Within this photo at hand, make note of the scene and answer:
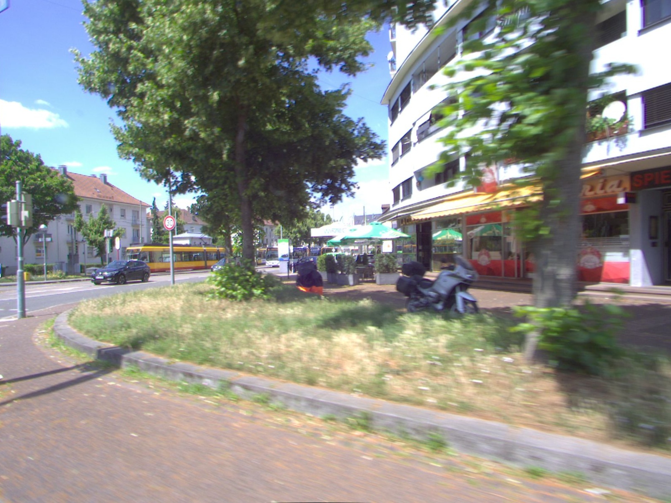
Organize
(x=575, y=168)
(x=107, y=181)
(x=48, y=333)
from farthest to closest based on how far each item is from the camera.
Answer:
(x=107, y=181) → (x=48, y=333) → (x=575, y=168)

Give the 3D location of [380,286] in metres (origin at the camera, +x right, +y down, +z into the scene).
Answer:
(1.90, 1.46, 17.75)

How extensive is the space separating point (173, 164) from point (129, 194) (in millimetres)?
64961

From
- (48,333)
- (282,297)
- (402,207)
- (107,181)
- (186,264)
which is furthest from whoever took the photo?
(107,181)

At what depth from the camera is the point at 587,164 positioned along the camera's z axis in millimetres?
3651

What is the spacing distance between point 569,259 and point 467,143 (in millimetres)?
1339

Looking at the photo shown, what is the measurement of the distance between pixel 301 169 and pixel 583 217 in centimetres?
663

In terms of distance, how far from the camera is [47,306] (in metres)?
13.0

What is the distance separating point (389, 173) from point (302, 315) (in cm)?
2251

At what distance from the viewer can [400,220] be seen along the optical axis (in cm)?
2689

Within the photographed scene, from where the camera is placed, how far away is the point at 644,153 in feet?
35.4

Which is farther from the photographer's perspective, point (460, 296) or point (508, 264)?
point (508, 264)

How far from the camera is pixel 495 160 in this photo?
380cm

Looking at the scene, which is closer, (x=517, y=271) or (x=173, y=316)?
(x=173, y=316)

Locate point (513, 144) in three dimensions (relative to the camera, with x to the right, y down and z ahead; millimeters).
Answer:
(1515, -881, 3610)

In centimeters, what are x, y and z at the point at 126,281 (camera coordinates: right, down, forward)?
(-1311, 179, 2525)

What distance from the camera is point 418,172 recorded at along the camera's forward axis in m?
23.6

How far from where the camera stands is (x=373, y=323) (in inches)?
252

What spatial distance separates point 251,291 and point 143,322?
3.33 metres

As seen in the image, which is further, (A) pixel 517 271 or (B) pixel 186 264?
(B) pixel 186 264

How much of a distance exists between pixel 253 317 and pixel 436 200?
1318 cm

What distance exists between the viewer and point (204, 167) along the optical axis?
10.8 meters

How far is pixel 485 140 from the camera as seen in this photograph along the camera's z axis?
370cm
